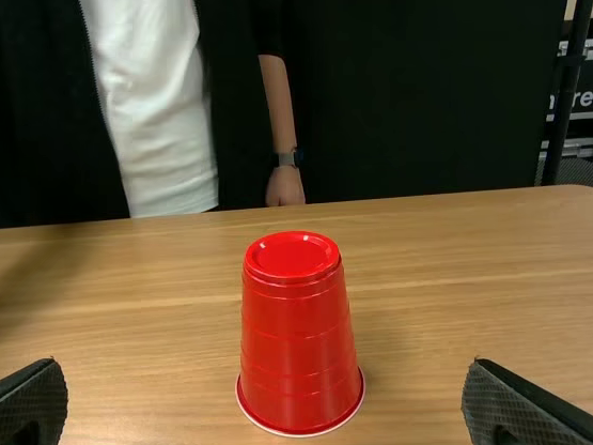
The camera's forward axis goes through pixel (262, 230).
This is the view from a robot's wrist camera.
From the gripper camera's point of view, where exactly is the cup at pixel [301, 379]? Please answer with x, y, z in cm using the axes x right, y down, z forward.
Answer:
(2.5, 9.4, 26.3)
